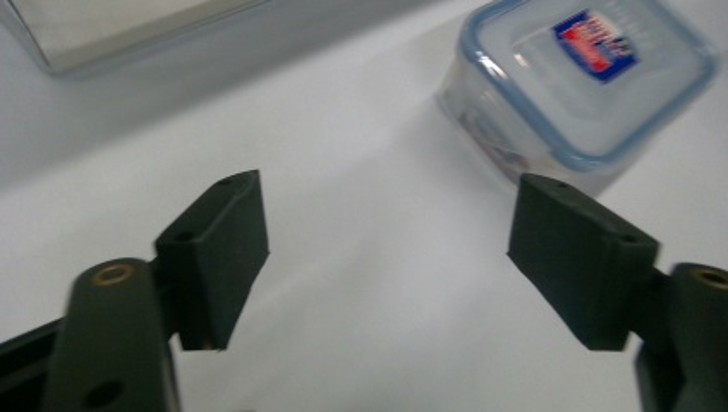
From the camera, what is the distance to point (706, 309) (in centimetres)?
6.1

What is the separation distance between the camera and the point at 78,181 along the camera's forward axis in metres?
0.158

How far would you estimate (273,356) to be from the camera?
0.490 ft

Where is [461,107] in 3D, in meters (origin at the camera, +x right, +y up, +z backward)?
(0.050, 0.051, -0.192)

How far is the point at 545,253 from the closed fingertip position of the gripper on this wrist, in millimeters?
46

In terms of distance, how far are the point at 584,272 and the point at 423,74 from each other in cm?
16.5

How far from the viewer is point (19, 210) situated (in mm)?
149

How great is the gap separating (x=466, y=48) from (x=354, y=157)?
0.234ft

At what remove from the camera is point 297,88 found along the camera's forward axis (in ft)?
0.644

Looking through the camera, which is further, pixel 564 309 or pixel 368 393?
pixel 368 393

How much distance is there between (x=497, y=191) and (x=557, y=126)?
5.0cm

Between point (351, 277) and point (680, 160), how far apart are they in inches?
8.70

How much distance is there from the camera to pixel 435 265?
176mm

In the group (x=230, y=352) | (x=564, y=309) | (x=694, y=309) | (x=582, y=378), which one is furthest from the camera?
(x=582, y=378)

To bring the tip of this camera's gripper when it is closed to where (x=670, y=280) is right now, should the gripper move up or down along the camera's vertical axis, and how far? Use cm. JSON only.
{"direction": "down", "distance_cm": 1.8}

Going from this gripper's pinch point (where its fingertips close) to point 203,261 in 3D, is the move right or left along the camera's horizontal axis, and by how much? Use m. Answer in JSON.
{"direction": "left", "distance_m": 0.036}

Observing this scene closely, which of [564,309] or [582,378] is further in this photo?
[582,378]

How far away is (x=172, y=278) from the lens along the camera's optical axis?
74mm

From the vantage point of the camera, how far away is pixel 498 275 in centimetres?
18.0

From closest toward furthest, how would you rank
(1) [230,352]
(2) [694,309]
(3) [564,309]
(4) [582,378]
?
(2) [694,309] < (3) [564,309] < (1) [230,352] < (4) [582,378]

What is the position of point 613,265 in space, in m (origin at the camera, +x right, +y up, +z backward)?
(0.049, -0.012, -0.072)

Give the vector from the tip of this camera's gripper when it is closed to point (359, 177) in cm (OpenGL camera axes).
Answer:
(-0.7, 1.0, -7.7)

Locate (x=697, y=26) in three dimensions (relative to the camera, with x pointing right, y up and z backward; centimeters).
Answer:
(25.3, 13.7, -28.2)

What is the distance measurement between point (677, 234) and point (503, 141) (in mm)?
124

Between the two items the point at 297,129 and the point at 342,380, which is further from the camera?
the point at 297,129

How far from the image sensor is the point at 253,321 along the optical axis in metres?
0.152

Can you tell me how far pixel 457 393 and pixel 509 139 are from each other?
115mm
